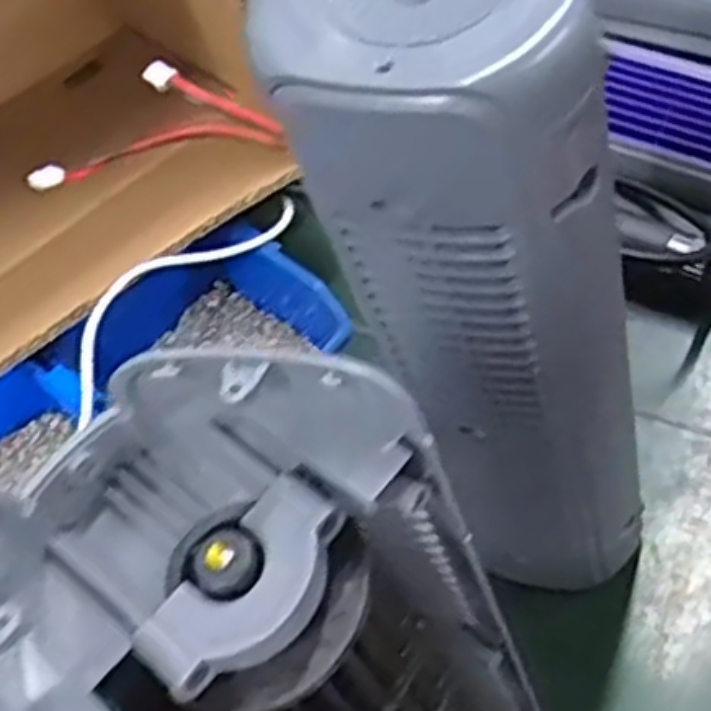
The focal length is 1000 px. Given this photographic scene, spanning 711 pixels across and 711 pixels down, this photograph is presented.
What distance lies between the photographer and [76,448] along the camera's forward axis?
20.3 cm

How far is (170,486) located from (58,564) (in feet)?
0.077

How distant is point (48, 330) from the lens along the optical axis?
50.0cm

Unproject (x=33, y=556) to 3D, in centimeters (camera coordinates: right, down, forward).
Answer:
(-5.7, 3.6, 20.1)

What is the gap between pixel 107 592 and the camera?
198 millimetres

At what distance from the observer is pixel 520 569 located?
44.6 cm

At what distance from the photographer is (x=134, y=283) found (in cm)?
51.2

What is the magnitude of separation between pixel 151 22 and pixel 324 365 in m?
0.618

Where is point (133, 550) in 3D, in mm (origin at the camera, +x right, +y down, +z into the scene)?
(-40, 36, 203)

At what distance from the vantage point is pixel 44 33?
2.342 ft

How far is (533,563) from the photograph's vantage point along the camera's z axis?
0.435 metres

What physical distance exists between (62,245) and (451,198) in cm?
39.4

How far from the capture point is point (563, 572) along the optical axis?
437 mm

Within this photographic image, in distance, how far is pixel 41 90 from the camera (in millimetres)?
705

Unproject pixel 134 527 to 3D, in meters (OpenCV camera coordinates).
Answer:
(-0.040, 0.032, 0.205)
